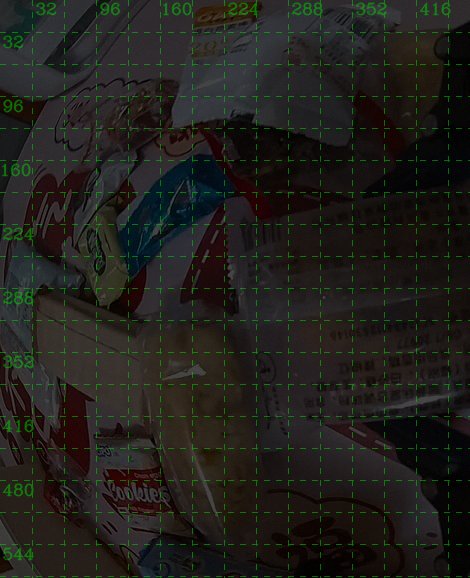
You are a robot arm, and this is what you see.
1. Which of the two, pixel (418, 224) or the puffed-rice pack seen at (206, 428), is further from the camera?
That's the puffed-rice pack seen at (206, 428).
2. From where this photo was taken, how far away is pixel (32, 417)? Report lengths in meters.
It's roughly 0.266 m from the lens.
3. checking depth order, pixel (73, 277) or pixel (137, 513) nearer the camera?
Pixel (137, 513) is closest.
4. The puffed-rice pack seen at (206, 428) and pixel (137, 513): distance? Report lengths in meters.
It's about 0.125 m.
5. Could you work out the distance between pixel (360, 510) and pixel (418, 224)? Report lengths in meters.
Somewhere around 0.128 m.
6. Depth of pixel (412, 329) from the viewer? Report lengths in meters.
It's 0.074 m away.
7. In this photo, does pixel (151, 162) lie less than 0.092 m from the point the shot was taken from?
no
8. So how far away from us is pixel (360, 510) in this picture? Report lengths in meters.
Pixel (360, 510) sits about 0.107 m away.
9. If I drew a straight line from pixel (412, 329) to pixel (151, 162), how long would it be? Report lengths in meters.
Straight line: 0.188 m.
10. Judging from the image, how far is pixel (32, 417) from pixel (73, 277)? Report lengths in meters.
My estimate is 0.191 m.
